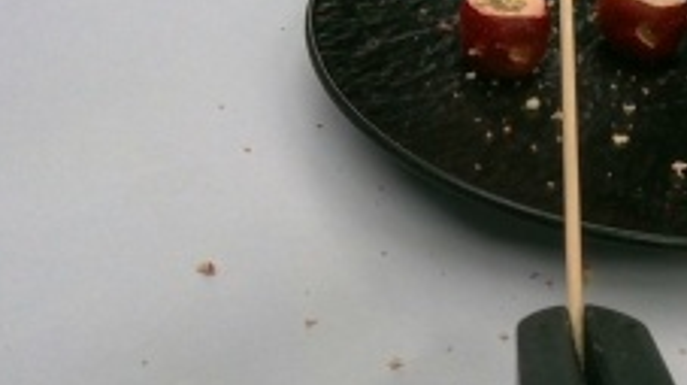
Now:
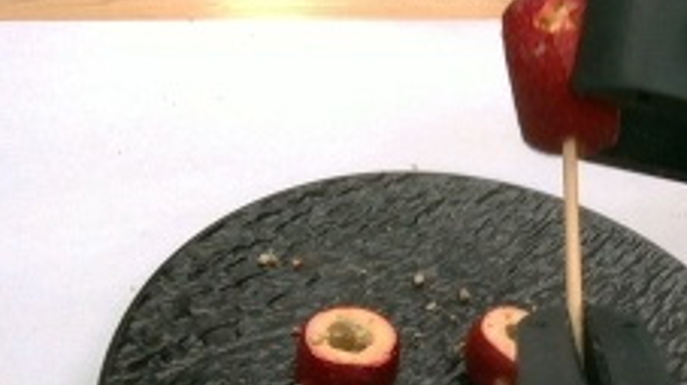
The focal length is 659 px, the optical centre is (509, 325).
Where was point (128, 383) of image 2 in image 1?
[334, 57]
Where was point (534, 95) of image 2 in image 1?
moved
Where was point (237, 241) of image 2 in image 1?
out of view
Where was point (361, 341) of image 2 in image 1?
[516, 4]
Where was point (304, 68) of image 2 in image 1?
out of view
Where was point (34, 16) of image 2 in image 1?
out of view
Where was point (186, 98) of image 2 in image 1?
out of view
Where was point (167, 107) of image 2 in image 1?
out of view
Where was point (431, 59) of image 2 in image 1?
out of view
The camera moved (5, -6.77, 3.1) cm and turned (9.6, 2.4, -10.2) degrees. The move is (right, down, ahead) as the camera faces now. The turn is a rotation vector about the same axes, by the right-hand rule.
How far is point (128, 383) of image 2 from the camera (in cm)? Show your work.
In image 1: (334, 57)
Lens distortion: small
Without the rotation = (334, 57) rotated by (-9.6, -2.4, 10.2) degrees = (353, 149)
Shift in y = 149 - 383 = -234 px
Pixels from centre = 149 - 325 = -176 px
Depth = (focal length * move down - pixels from centre * move ahead) / shift = (659 * (-6.77) - (-176) * 3.1) / (-234) = (-4461.43 - (-545.6)) / (-234) = -3915.83 / (-234) = 16.7 cm
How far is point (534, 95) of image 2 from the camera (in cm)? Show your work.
In image 1: it moved, so can't triangulate
Estimated depth: about 11.2 cm
